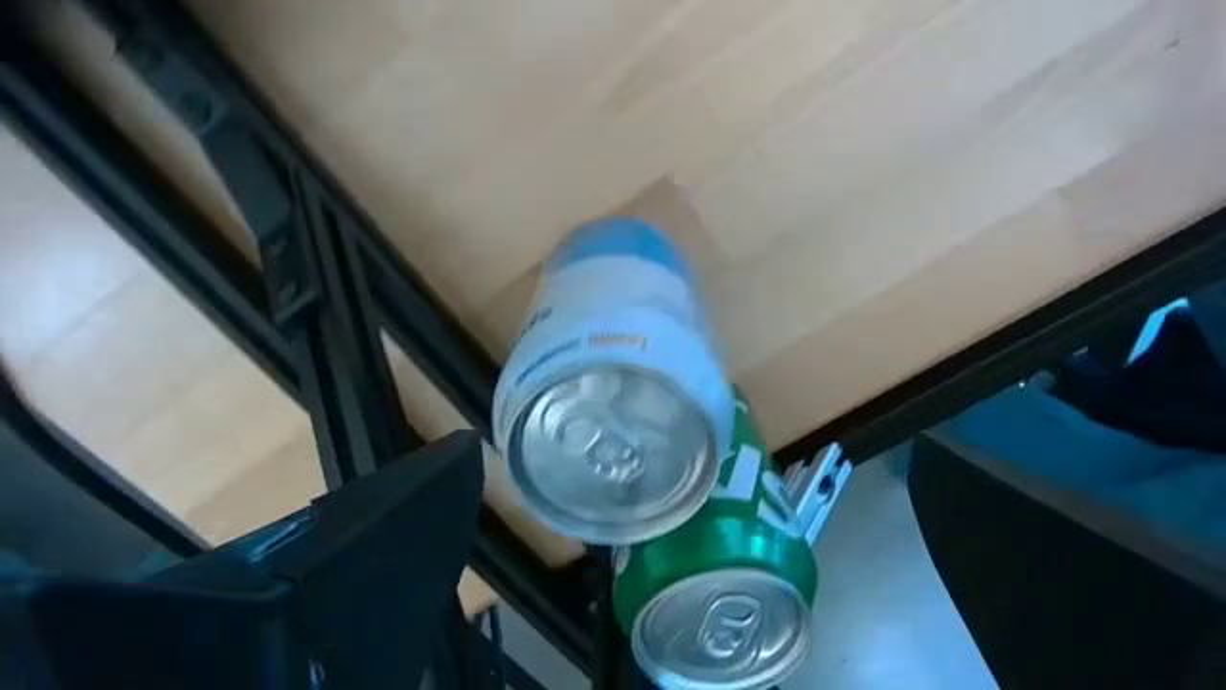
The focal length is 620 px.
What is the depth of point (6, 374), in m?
0.291
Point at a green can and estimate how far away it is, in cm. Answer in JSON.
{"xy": [717, 583], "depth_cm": 18.0}
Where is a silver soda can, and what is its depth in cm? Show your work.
Location: (615, 409)
Edge pixels: (518, 343), (731, 430)
Span in pixels = √((731 - 518)² + (430 - 343)²) = 230 px
Physical span ≈ 6.1 cm
Depth = focal length × physical span / span in pixels = 620 × 6.1 / 230 = 16.4 cm
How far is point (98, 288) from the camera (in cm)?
26.9
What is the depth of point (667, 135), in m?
0.242
